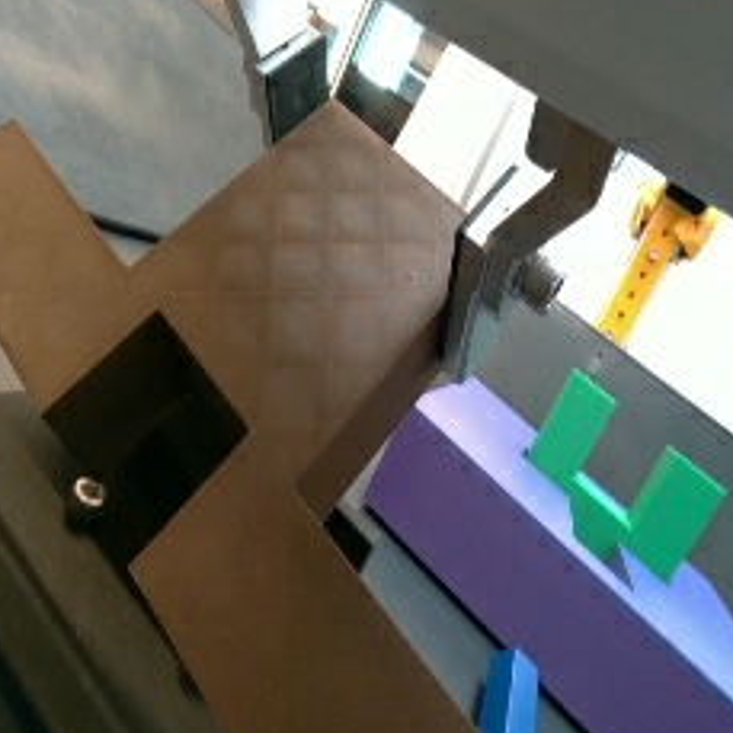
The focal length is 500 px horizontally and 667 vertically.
Looking through the camera, the spot at (x=619, y=673) is about 23.4 centimeters away.
Measured in 3D, the distance from the spot at (x=200, y=251) to the spot at (x=532, y=702) is 17.5 centimeters.
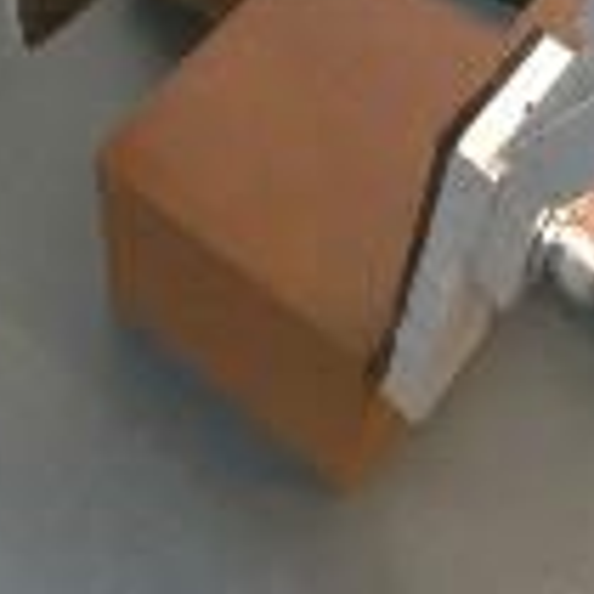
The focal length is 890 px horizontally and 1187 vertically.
Looking through the camera, the spot at (x=421, y=48) is about 18.2 centimeters away.
Measured in 3D, the distance from the spot at (x=274, y=229) to the spot at (x=110, y=455) is 4.5 centimeters.
